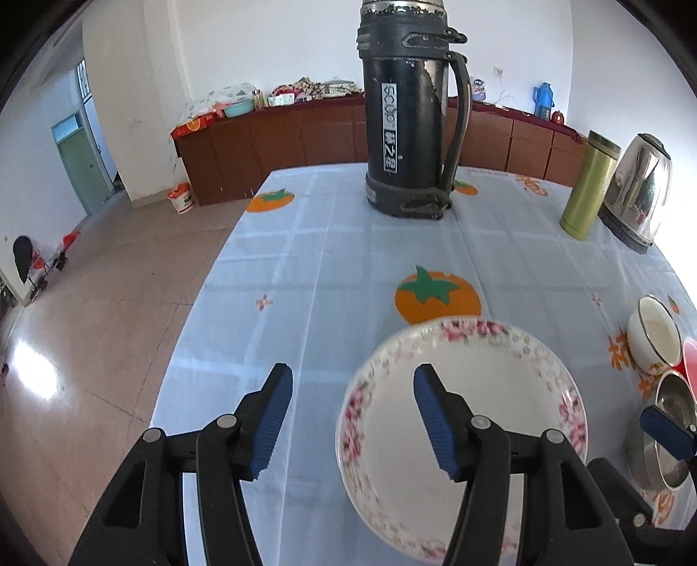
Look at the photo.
What is the distance between the camera and the point at column 313, row 264? [mm] A rough figure will do.

313

What's the distance to the point at column 201, row 259 from the camera position? [mm] A rough figure will do.

1717

please estimate depth for the point at column 190, row 404
[mm] A rough figure will do.

206

Could you figure out which of the point at column 198, row 136 and the point at column 290, row 424 is farther away?

point at column 198, row 136

distance camera the point at column 313, row 369
[mm] A rough figure will do.

227

Tell me the distance from the viewpoint to the point at column 233, row 203. [mm] A rough figure will do.

2208

